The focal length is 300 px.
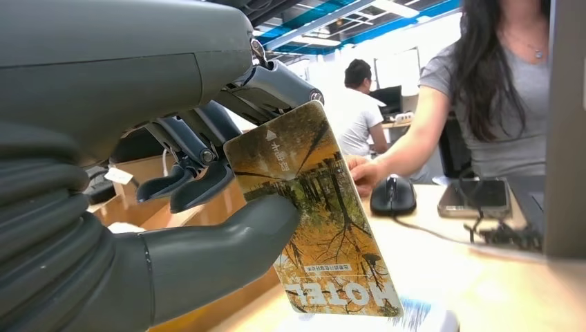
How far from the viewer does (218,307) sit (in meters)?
0.220
